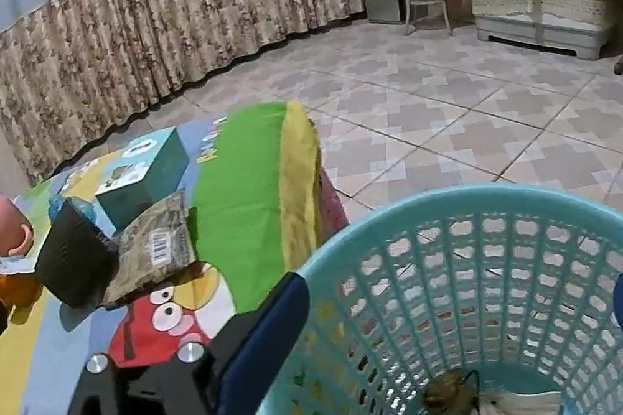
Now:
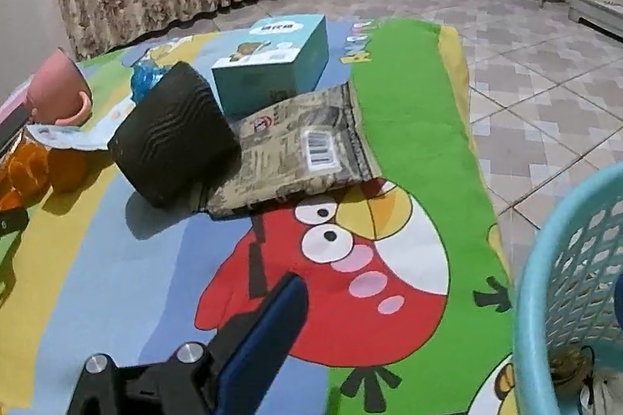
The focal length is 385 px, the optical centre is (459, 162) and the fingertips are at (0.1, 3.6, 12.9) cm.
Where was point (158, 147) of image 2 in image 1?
[61, 266]
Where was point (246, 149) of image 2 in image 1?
[122, 254]
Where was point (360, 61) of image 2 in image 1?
[209, 159]
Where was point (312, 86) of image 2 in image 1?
[169, 192]
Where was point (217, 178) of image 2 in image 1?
[107, 279]
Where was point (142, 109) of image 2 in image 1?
[48, 241]
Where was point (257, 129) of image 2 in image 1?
[130, 237]
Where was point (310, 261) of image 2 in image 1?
[157, 331]
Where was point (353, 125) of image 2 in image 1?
[183, 222]
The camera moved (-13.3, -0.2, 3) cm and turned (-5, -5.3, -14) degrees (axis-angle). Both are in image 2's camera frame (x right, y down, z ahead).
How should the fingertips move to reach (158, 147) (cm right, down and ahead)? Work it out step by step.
Match in image 1: (61, 266)
Lens distortion: too large to triangulate
Depth by eye ~ 16.6 cm
Right of the camera ~ -16.9 cm
Down from the camera ~ -0.8 cm
Offset = (right, down, depth) - fingertips = (-16.9, -0.8, 16.6) - (0.1, 3.6, 12.9) = (-17.0, -4.4, 3.7) cm
Between the fingers? no
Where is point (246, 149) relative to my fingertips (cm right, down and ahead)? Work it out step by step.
Match in image 1: (122, 254)
Lens distortion: too large to triangulate
Depth by eye ~ 21.9 cm
Right of the camera ~ -13.6 cm
Down from the camera ~ -0.8 cm
Offset = (right, down, depth) - fingertips = (-13.6, -0.8, 21.9) - (0.1, 3.6, 12.9) = (-13.7, -4.4, 9.0) cm
Between the fingers? no
